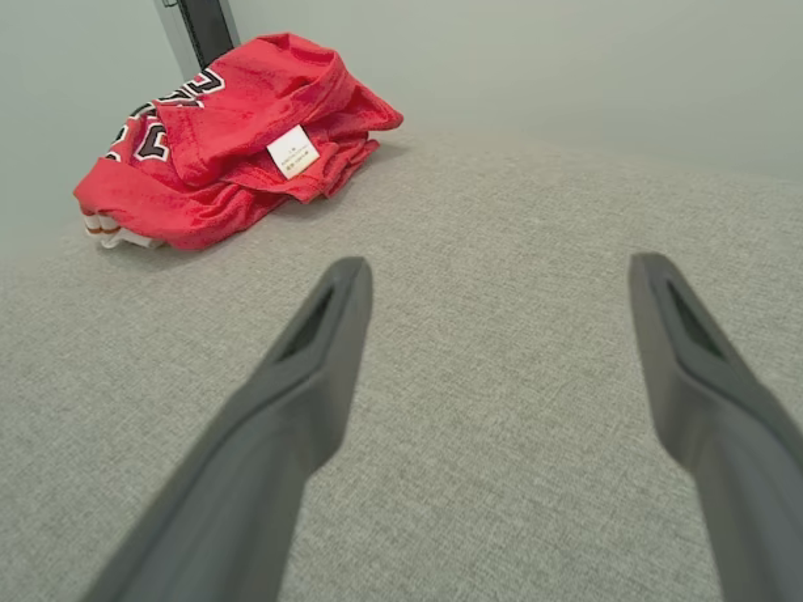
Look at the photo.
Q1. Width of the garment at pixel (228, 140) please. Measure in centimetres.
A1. 19.4 cm

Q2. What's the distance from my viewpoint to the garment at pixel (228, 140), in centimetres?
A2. 43.2 cm

